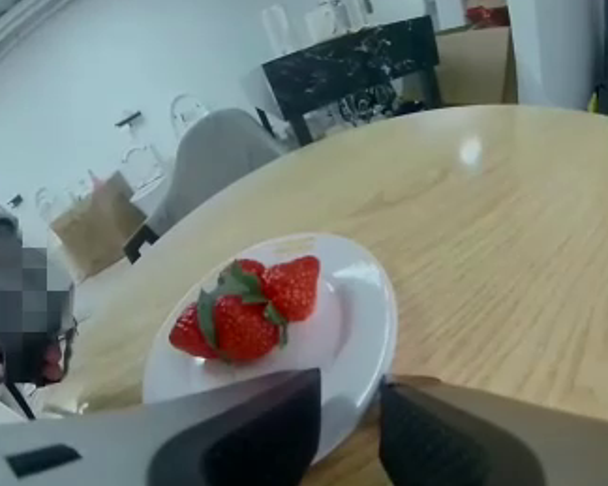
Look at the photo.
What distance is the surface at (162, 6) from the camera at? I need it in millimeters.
2081 mm.
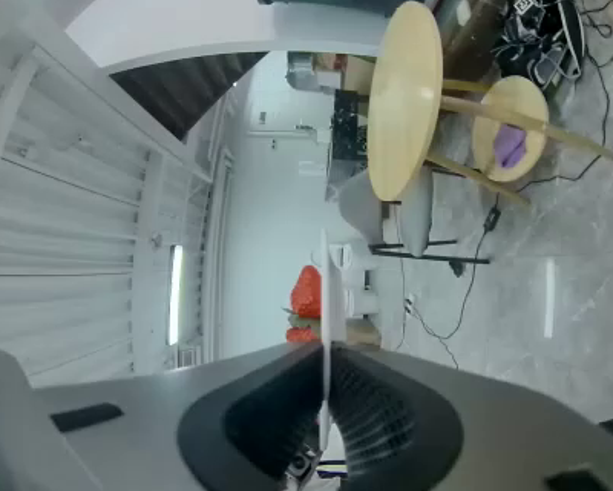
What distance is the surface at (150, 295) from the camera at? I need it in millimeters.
2244 mm.
